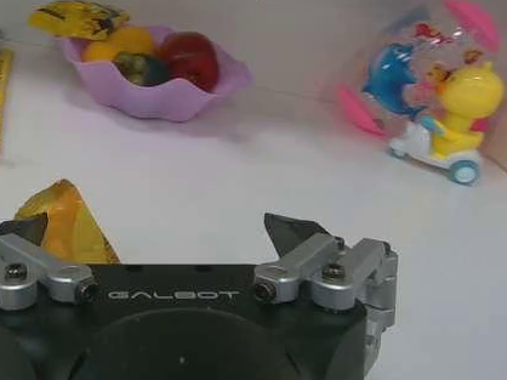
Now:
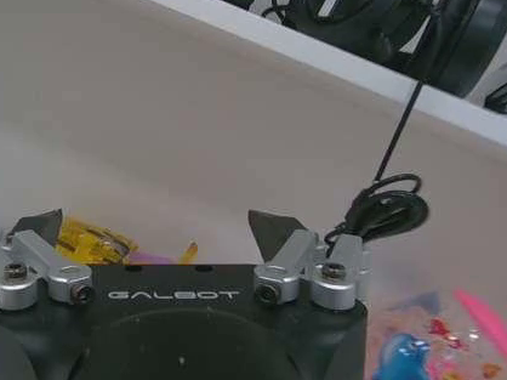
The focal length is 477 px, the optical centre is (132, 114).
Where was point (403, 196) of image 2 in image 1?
out of view
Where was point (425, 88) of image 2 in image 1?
out of view
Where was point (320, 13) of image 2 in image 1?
out of view
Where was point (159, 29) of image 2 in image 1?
out of view
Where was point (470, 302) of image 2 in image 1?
[456, 4]
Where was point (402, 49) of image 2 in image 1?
out of view
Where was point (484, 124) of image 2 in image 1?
out of view
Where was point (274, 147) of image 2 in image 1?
out of view
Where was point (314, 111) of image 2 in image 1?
out of view
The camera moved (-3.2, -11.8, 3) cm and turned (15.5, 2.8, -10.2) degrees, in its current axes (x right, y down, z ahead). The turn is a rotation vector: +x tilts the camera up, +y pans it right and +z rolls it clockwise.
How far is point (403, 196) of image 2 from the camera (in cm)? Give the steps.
Same point in image 1: out of view, so can't triangulate
Depth ≈ 28.8 cm
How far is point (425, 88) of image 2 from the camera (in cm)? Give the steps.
Same point in image 1: out of view, so can't triangulate
Depth ≈ 32.0 cm
